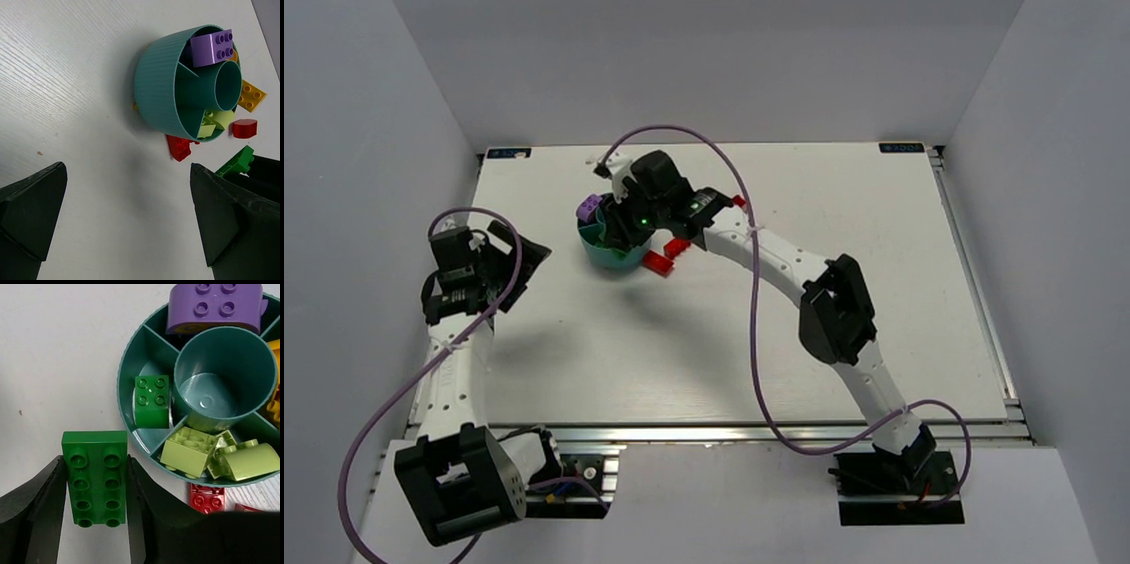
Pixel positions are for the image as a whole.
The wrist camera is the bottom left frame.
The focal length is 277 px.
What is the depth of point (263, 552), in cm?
3.1
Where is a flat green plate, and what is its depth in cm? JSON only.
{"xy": [94, 479], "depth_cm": 14.2}
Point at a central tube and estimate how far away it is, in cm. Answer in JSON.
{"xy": [225, 376], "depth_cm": 24.8}
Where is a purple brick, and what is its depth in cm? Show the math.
Location: (214, 303)
Opposite edges: (168, 306), (266, 305)
Apparent size = √((266 − 168)² + (306 − 305)²) = 98 px
Real size ≈ 6.6 cm
Distance = focal length × real size / apparent size = 277 × 6.6 / 98 = 18.7 cm
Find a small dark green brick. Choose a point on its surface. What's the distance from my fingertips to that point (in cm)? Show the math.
Where the fingertips would meet: pixel (97, 463), depth ≈ 14.9 cm
Small dark green brick: pixel (152, 401), depth ≈ 25.2 cm
Forward = object depth − fingertip depth = 25.2 − 14.9 = 10.3 cm
Right of the fingertips ≈ 4.6 cm
Down from the fingertips ≈ -4.5 cm
Distance = √(forward² + right² + down²) = √(10.3² + 4.6² + (-4.5)²) = 12.1 cm
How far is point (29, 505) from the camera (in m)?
0.084
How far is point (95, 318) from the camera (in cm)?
32.8
